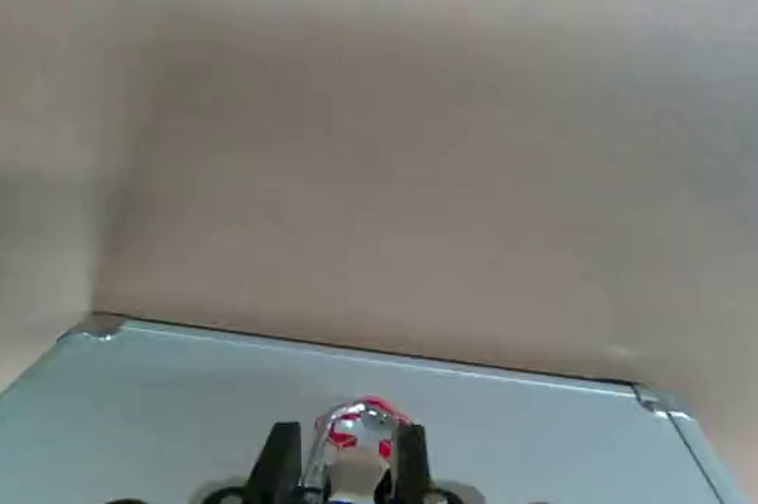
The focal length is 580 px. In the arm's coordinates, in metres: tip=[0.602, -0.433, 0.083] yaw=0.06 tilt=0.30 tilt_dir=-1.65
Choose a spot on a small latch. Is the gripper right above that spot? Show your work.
Small latch: at (357, 434)
Going straight down, the gripper lands at: (352, 444)
Offset right in the picture ~ -0.001 m
Offset up in the picture ~ -0.011 m
Picture right, in the arm's axes = (cos(yaw), sin(yaw)) = (cos(0.06), sin(0.06)) = (0.998, 0.060)
Picture up, in the arm's axes = (-sin(yaw), cos(yaw)) = (-0.060, 0.998)
Move = offset right * picture right + offset up * picture up = -0.001 * (0.998, 0.060) + (-0.011) * (-0.060, 0.998) = (0.000, -0.011) m
Goal = tip + move = (0.602, -0.433) + (0.000, -0.011) = (0.602, -0.444) m
Distance to move = sqrt(0.000**2 + (-0.011)**2) = 0.011 m
Lined up (within 0.02 m)? 0.011 < 0.02, so yes
